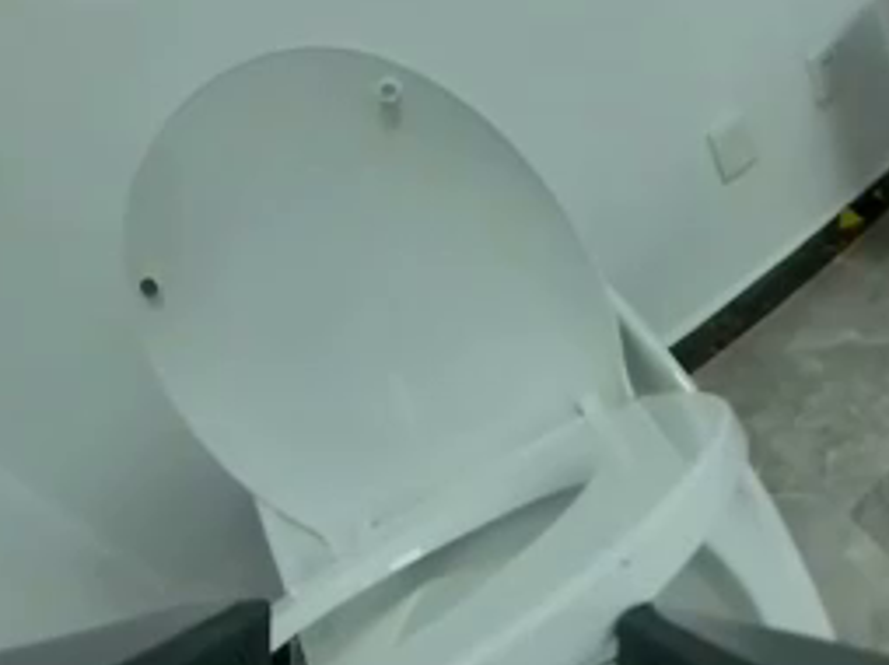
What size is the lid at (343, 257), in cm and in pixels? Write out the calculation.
Real size: about 37.7 cm
Edge pixels: (242, 64), (457, 473)
Size in pixels = sqrt((457 - 242)^2 + (473 - 64)^2) = 462 px
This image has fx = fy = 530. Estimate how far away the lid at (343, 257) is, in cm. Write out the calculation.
Depth = focal length * real size / size in pixels = 530 * 37.7 / 462 = 43.2 cm
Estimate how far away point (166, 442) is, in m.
0.776
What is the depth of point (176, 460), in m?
0.795
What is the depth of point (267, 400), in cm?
44.5
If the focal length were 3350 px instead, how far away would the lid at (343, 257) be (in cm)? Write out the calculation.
Depth = focal length * real size / size in pixels = 3350 * 37.7 / 462 = 273.4 cm
